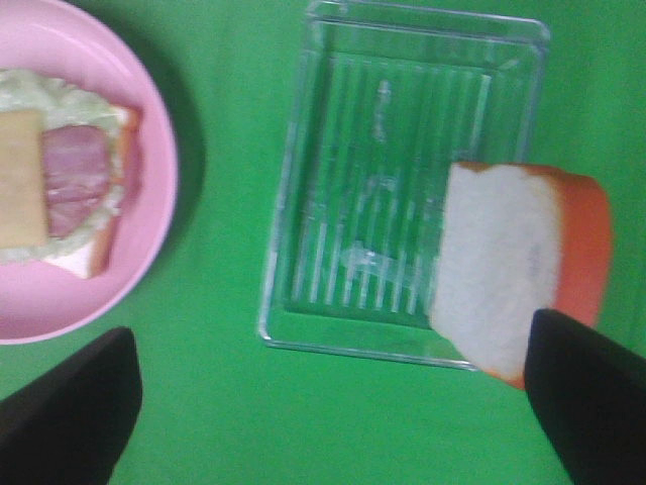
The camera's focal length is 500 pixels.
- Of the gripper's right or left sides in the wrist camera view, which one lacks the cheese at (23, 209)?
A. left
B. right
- B.
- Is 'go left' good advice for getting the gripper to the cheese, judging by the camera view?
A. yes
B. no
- A.
